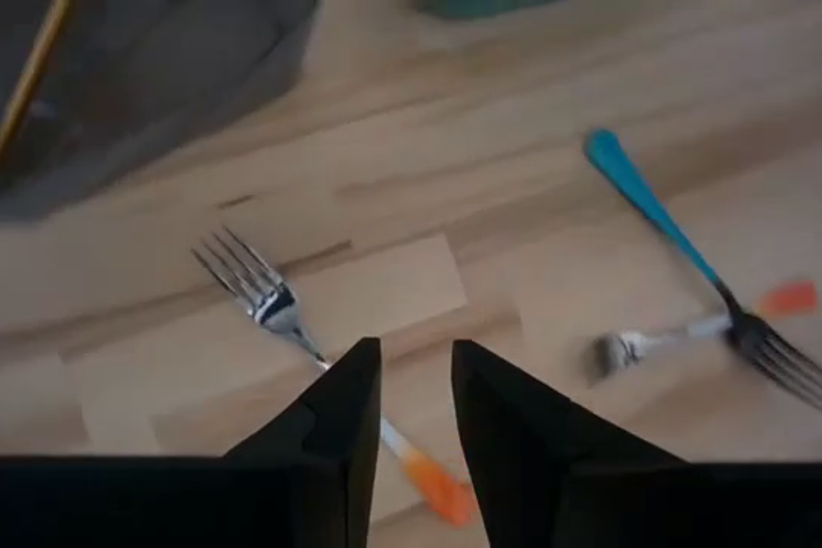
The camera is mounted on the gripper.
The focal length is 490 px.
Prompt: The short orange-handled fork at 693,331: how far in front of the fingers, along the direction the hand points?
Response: 175 millimetres

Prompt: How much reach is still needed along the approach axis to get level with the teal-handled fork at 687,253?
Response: 186 millimetres

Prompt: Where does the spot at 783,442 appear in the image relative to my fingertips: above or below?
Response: below

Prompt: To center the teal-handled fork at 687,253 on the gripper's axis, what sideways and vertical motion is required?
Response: right 175 millimetres / down 30 millimetres

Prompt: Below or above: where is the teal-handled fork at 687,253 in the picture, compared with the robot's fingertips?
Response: above

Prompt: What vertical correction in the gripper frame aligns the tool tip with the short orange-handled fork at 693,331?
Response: down 77 millimetres

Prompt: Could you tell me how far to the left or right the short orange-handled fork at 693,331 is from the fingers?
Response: right 182 millimetres

